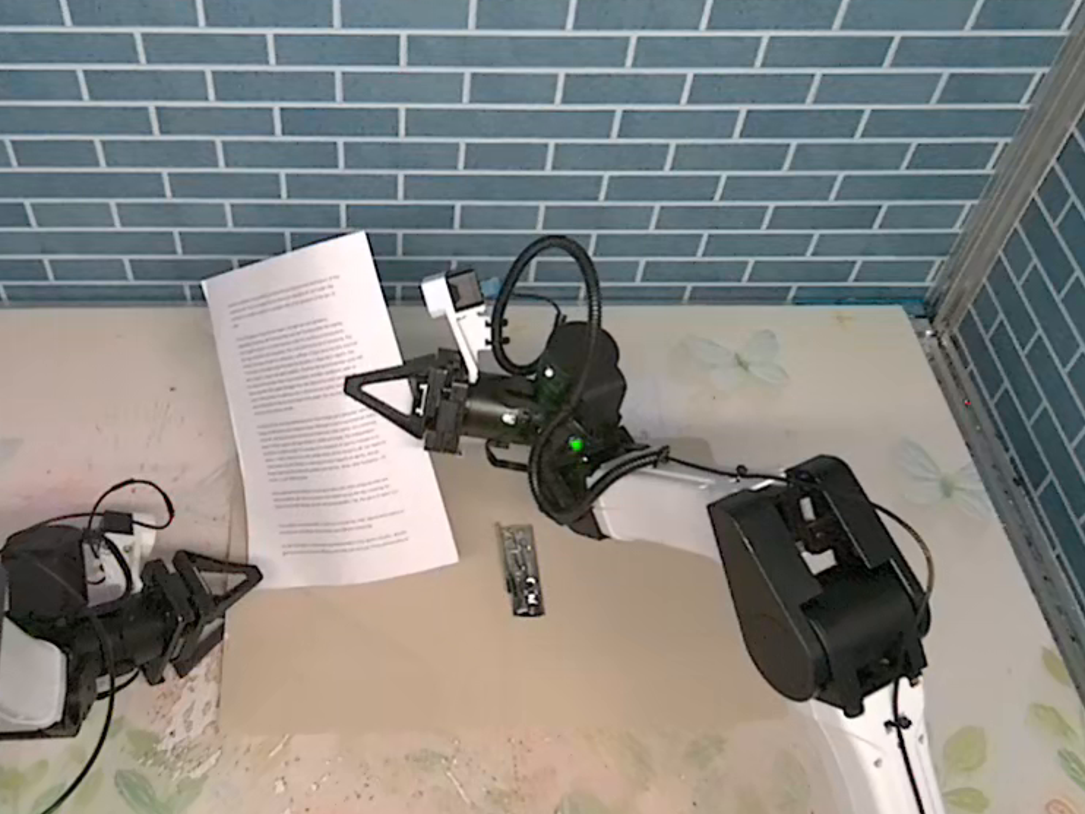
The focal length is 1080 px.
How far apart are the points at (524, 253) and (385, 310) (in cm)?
13.1
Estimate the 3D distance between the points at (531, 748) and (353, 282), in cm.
42.1
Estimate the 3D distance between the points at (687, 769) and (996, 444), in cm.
57.4
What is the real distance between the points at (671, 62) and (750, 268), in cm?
31.0
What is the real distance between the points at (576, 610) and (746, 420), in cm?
31.7
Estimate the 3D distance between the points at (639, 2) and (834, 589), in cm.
59.5
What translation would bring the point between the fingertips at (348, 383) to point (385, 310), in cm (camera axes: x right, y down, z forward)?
3.1, -6.1, -1.9
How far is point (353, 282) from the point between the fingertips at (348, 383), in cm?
8.6
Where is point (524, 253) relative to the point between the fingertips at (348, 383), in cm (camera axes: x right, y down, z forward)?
14.0, -10.0, -8.0
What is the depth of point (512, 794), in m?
0.883
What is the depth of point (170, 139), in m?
1.105
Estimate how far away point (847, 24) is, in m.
1.010
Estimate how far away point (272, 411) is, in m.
0.967
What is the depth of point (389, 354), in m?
0.910
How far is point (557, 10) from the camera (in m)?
0.999
